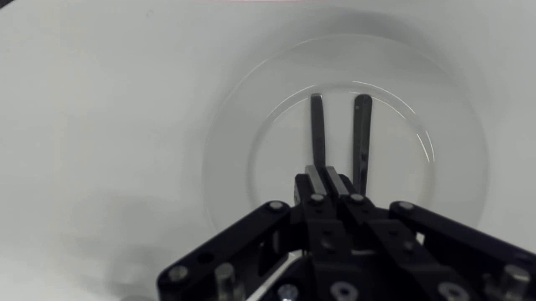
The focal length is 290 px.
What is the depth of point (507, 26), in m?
0.263
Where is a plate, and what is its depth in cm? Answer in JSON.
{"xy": [429, 154], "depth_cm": 26.7}
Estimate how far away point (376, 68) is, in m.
0.254
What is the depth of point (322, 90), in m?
0.264
